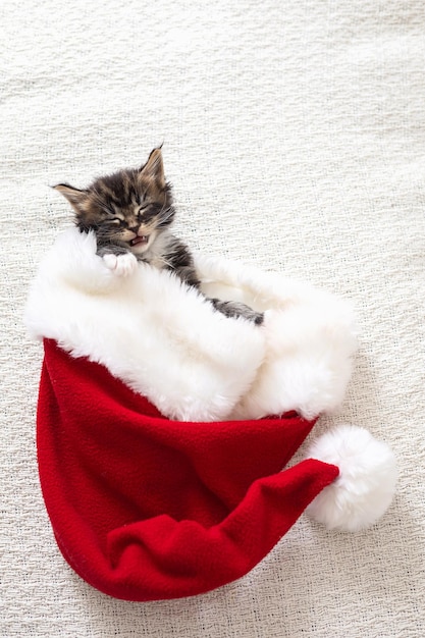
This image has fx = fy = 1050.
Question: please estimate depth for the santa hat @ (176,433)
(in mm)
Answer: 760 mm

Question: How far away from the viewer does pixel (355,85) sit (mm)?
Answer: 945 mm

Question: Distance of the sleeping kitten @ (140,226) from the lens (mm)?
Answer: 811 mm

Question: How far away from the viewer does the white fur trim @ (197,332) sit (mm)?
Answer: 776 mm

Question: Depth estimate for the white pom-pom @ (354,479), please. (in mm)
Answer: 778 mm

